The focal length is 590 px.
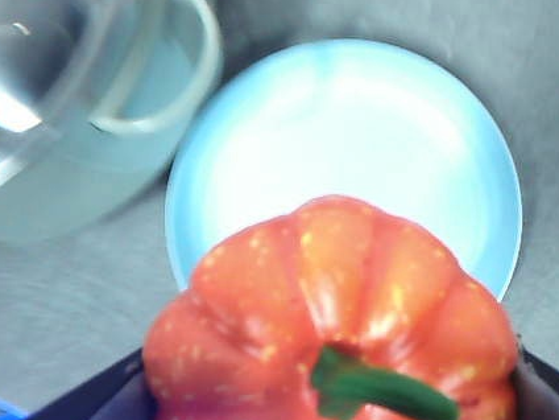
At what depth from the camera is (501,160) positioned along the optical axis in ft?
1.078

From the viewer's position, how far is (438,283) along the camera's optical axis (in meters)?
0.104

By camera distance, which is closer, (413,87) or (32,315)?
(413,87)

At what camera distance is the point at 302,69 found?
1.151ft

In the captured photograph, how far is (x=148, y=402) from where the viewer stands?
112 millimetres

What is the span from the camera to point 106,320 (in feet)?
1.255

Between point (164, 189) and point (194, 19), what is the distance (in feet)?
0.466

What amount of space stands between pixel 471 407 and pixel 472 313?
1.6 cm

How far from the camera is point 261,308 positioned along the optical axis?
10.1 centimetres

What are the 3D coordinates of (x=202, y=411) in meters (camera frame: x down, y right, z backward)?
(0.034, -0.013, -0.101)

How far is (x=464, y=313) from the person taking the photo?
0.104m

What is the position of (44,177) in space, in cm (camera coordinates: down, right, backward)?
(-1.3, -9.9, -26.4)

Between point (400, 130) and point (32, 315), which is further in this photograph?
point (32, 315)

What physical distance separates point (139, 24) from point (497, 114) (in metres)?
0.211

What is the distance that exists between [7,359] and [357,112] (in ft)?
0.883

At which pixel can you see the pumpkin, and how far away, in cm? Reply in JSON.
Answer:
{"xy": [335, 325], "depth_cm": 9.7}

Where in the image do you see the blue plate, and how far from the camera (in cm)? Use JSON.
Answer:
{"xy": [350, 128], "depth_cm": 36.2}

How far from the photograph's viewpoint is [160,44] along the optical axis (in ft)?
0.885

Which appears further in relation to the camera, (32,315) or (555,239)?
(32,315)
